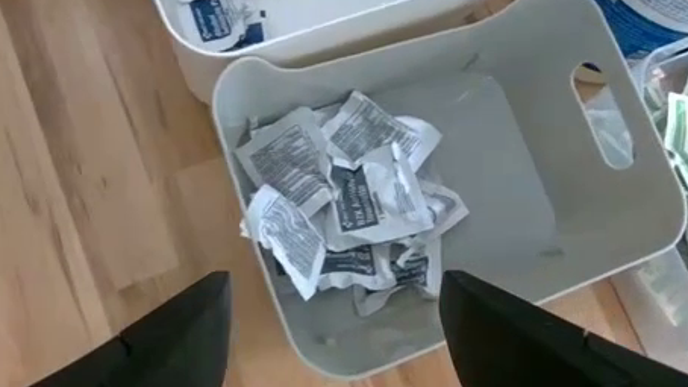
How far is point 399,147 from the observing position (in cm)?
26.5

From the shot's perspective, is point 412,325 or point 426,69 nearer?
point 412,325

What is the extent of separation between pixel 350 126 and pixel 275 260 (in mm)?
91

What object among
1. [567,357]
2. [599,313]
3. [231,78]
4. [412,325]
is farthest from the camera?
[599,313]

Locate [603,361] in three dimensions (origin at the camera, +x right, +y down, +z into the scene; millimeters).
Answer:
(34, 23, 68)

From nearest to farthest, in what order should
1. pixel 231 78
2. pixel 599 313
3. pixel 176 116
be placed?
pixel 231 78
pixel 176 116
pixel 599 313

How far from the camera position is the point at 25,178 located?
24.2 centimetres

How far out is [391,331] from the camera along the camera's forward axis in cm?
24.1

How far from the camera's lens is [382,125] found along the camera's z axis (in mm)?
274

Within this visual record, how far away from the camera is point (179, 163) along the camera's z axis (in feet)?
0.868

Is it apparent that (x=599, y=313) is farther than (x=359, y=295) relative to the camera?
Yes

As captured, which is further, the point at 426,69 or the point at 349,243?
the point at 426,69

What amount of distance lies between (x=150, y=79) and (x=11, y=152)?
0.273ft

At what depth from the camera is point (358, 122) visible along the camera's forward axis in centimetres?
27.5

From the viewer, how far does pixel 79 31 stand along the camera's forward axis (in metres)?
0.266

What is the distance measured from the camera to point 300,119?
0.261m

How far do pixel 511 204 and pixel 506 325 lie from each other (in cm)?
23.6

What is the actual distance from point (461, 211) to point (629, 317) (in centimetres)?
12.8

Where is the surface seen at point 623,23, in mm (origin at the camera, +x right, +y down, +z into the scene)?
(149, -91, 279)

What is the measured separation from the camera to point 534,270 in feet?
0.925

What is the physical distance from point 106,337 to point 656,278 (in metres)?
0.299

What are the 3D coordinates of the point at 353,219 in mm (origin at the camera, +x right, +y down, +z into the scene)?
(5, 13, 256)

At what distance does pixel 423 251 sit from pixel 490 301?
0.610 ft
